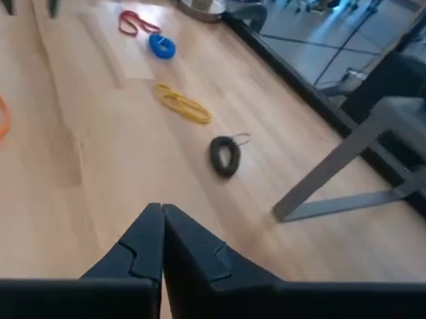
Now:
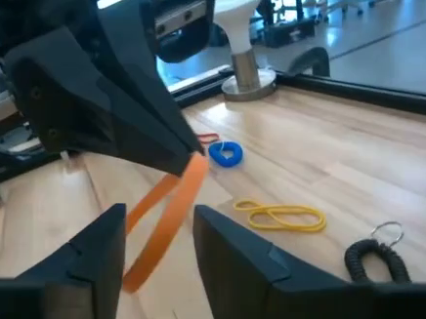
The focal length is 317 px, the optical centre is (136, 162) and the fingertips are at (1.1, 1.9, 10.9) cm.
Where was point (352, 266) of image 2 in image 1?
[213, 149]
